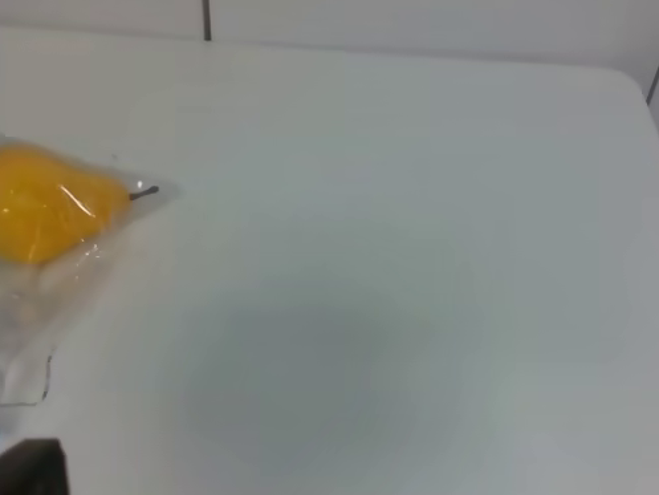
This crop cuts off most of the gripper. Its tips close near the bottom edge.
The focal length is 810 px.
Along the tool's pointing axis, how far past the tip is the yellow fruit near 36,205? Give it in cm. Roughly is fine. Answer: 38 cm in the pointing direction.
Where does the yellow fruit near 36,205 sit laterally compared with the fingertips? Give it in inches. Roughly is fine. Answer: My estimate is 7 in left.
